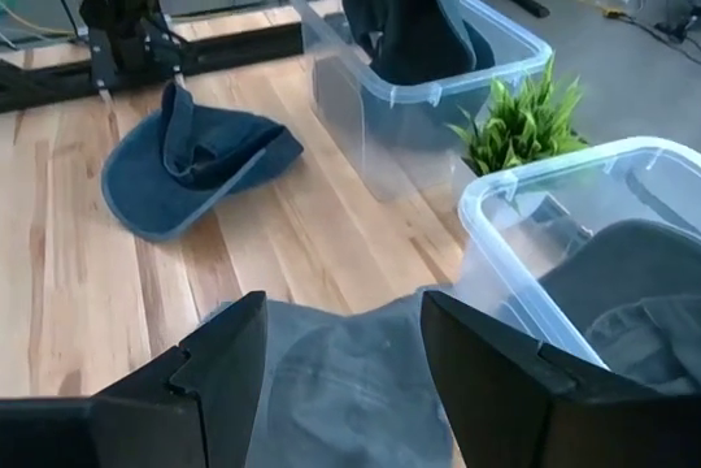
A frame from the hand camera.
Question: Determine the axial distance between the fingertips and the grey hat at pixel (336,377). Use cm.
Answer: Approx. 13.5cm

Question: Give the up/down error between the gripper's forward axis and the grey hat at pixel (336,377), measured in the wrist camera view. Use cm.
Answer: Down: 13.4cm

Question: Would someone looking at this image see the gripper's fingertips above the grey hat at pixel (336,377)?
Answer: Yes

